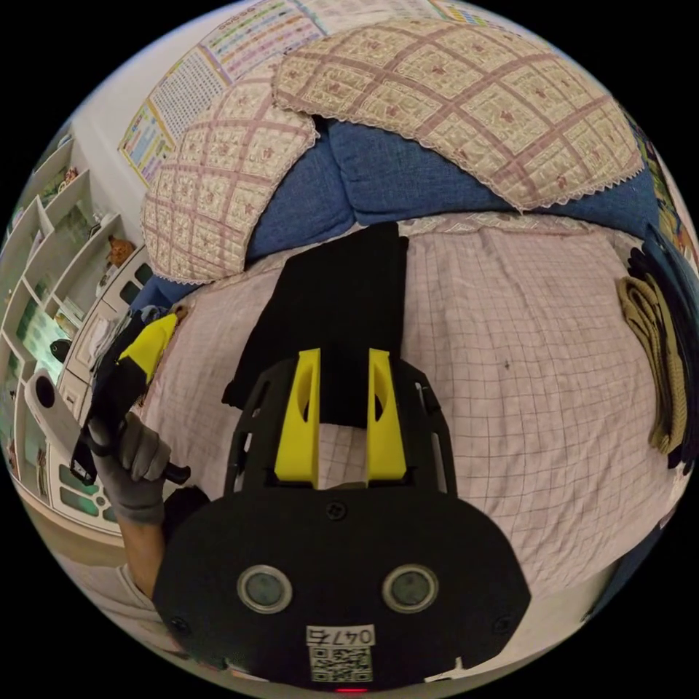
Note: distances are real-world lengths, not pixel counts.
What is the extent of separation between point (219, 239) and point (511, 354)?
2.620 feet

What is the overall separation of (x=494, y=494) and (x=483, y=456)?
0.045 metres

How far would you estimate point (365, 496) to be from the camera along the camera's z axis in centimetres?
4.9

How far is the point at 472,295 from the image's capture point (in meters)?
0.268

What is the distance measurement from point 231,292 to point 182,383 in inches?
12.44

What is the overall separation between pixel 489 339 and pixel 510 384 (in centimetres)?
6.5

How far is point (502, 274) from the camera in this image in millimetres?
263

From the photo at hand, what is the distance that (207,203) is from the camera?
0.455 meters

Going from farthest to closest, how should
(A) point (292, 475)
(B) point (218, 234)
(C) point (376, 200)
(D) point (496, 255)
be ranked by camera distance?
(B) point (218, 234), (C) point (376, 200), (D) point (496, 255), (A) point (292, 475)

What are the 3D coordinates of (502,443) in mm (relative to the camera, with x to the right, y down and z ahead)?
(162, 94, 171)

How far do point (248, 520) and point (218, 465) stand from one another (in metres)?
0.350

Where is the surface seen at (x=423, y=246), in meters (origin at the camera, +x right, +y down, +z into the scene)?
(0.144, -0.212, 0.358)

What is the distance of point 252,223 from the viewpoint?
1.559ft

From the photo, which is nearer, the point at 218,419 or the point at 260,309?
the point at 218,419

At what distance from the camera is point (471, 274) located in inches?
11.28

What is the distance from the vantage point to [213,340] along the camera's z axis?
0.475m

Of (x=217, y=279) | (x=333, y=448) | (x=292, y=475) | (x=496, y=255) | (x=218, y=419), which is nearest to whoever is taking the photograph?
(x=292, y=475)

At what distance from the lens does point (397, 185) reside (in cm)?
36.5

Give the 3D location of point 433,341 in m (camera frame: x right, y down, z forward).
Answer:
(0.110, -0.017, 0.259)

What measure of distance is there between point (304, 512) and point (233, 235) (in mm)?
708

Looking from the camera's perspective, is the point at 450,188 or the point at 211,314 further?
the point at 211,314

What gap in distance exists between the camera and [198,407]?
372mm

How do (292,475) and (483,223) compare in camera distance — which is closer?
(292,475)
